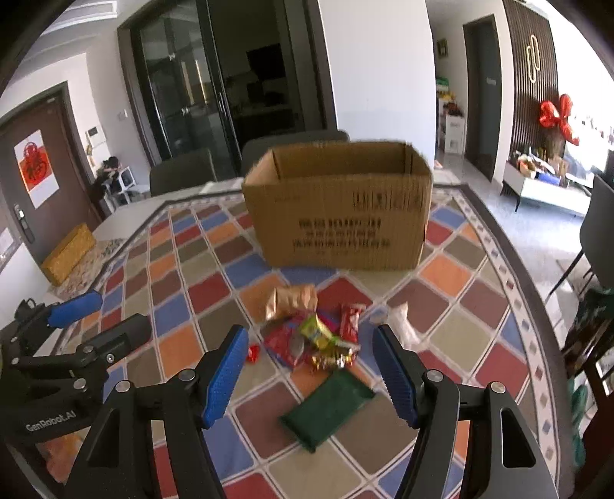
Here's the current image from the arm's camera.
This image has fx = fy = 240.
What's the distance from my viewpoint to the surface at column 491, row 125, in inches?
74.2 inches.
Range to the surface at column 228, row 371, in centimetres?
That's 8.9 centimetres.
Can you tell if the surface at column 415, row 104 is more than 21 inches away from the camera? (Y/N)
Y
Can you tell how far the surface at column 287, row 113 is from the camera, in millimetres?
Its depth is about 2770 millimetres.
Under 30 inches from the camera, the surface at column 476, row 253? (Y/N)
Y
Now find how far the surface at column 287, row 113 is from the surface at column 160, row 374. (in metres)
It's about 3.364 metres.
